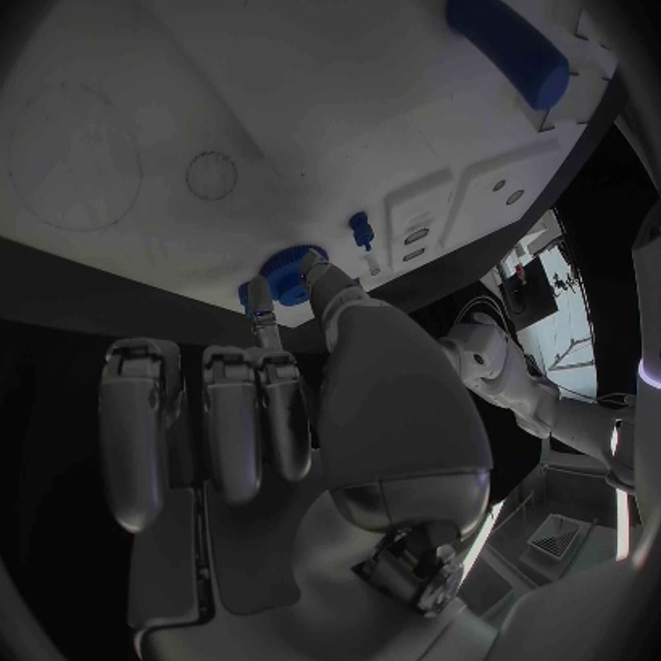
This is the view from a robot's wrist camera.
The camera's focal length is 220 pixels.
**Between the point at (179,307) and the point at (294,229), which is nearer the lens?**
The point at (294,229).

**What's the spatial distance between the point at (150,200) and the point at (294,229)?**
9 cm.

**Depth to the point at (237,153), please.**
7 cm.

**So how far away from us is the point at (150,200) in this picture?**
7 cm.

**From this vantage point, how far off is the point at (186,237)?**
10 cm.

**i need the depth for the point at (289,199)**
11 cm.

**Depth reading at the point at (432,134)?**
9 cm.

